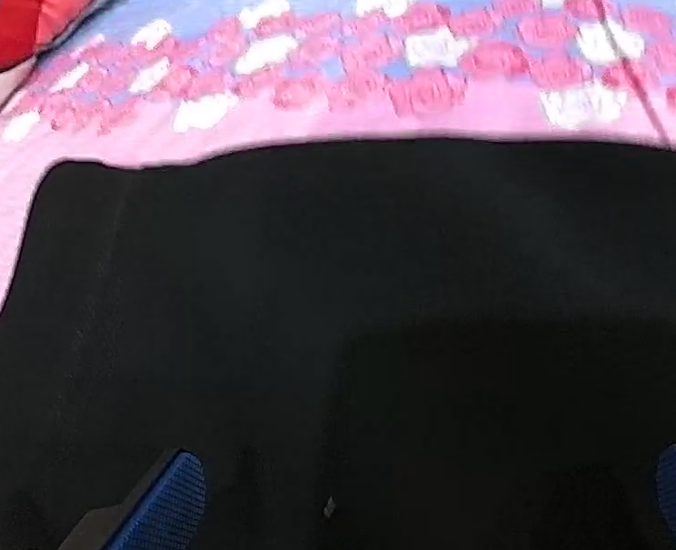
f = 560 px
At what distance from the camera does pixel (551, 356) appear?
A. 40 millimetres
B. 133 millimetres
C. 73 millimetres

B

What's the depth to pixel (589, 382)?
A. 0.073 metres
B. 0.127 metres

B

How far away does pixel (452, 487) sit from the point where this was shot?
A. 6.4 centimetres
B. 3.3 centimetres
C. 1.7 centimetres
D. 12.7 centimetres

D

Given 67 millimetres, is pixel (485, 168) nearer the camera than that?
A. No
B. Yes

A

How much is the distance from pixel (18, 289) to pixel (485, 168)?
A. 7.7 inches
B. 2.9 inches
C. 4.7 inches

A

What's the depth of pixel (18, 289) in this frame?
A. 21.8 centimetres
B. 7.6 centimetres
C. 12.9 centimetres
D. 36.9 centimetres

A

